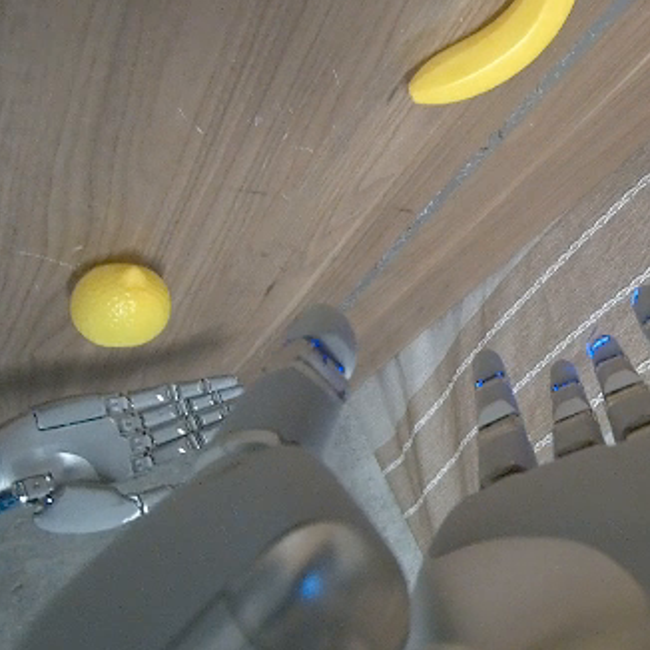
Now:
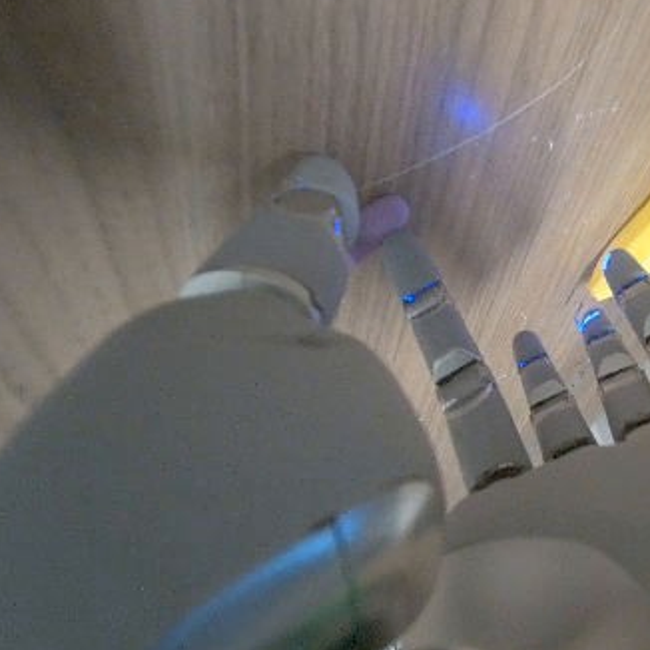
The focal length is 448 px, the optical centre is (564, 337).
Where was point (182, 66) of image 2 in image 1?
out of view
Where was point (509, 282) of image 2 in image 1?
[319, 15]
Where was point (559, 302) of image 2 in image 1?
[381, 97]
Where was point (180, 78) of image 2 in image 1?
out of view
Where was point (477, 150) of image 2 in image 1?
out of view
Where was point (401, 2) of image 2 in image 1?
out of view
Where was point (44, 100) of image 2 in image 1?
out of view
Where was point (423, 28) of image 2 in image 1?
out of view
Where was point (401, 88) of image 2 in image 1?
out of view
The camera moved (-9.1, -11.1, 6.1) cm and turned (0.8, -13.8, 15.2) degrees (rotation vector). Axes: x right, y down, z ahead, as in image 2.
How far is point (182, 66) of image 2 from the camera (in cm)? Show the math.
In image 1: out of view, so can't triangulate
Depth ≈ 9.0 cm
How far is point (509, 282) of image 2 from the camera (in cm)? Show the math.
In image 1: (319, 15)
Lens distortion: small, but non-square pixels can throw off triangulation
Depth ≈ 24.6 cm
